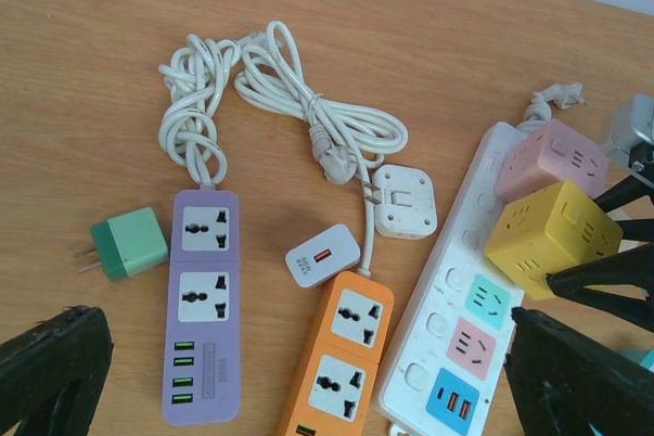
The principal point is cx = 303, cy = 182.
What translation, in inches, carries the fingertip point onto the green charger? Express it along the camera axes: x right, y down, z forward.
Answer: -4.9, 0.3, 8.1
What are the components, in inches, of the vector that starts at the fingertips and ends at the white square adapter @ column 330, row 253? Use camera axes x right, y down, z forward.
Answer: 0.7, 0.6, 8.0
